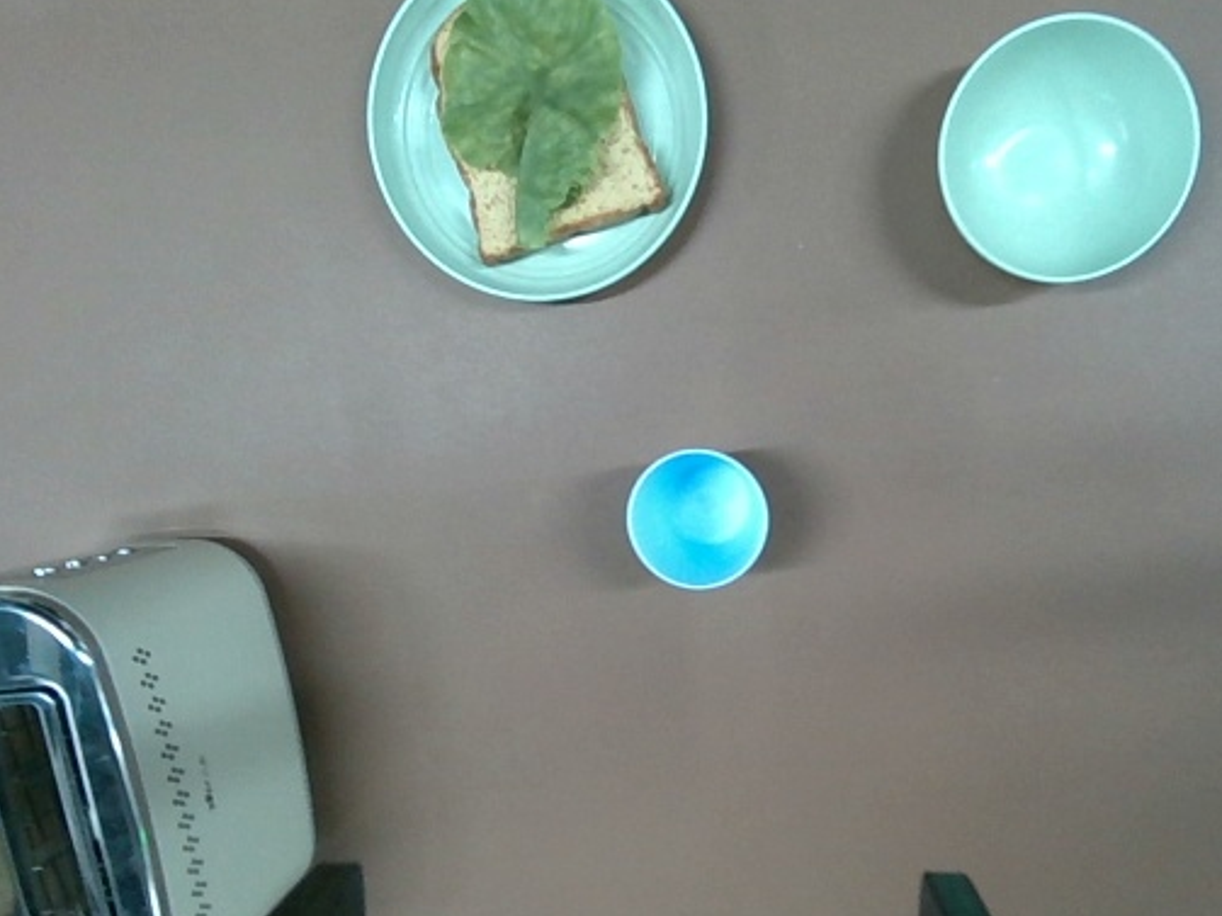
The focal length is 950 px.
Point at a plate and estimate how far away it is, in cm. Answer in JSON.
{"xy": [416, 173], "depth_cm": 55.7}
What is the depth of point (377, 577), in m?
0.619
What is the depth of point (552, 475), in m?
0.599
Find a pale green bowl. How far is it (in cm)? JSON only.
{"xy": [1070, 144], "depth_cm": 53.0}
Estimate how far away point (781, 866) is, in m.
0.635
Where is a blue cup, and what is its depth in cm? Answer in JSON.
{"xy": [698, 513], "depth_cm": 59.1}
